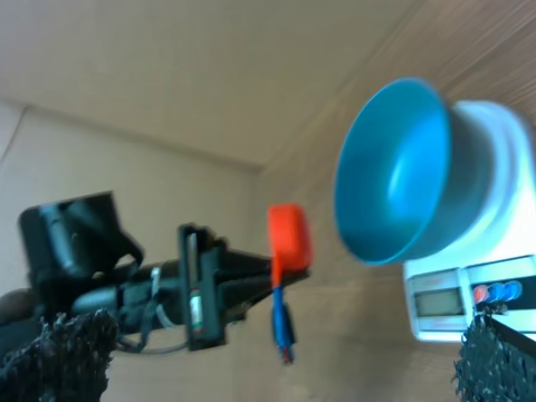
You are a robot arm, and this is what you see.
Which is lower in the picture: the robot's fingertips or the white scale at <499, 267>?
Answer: the robot's fingertips
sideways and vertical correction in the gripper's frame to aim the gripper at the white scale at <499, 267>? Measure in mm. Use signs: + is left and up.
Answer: -166, -98
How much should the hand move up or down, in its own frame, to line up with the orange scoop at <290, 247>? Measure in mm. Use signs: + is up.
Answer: -85
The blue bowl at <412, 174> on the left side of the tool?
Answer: no
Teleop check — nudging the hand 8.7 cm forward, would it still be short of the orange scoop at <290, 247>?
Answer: yes
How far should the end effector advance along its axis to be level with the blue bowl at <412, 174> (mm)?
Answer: 285
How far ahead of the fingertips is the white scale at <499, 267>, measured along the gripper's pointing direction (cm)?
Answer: 17.0
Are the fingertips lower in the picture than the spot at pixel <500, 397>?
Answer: no
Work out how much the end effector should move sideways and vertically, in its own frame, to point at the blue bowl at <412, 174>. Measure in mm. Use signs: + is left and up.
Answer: -125, -63
